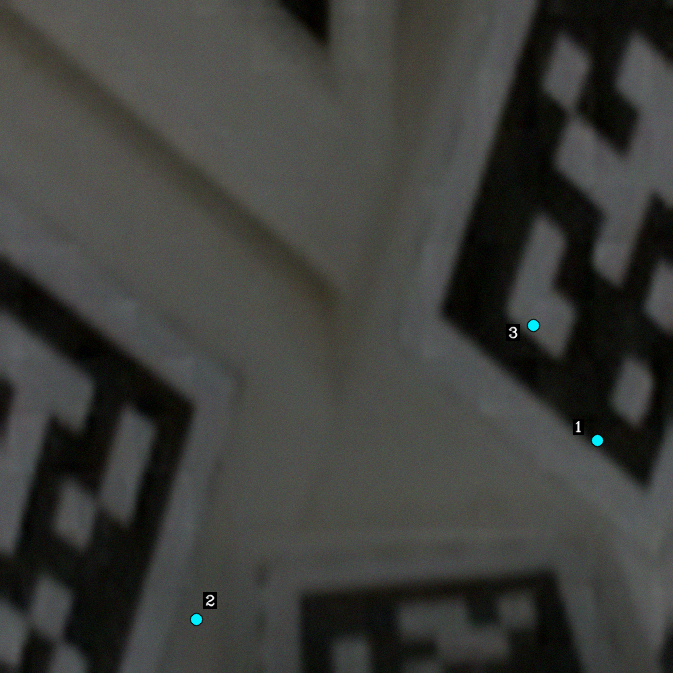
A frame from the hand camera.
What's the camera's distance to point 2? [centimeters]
9.0
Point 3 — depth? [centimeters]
8.8
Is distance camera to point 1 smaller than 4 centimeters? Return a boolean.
False
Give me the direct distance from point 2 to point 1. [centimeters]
3.3
